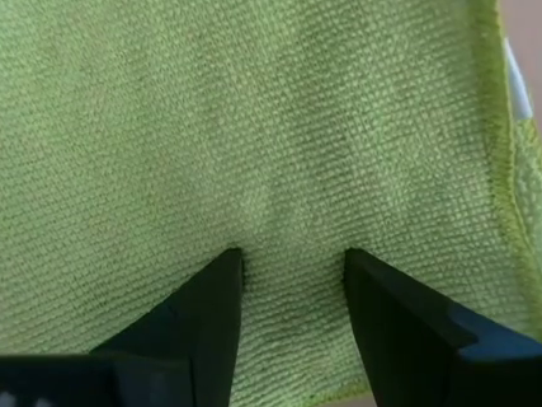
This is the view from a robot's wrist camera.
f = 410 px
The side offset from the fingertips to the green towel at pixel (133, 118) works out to 3.8 cm left.
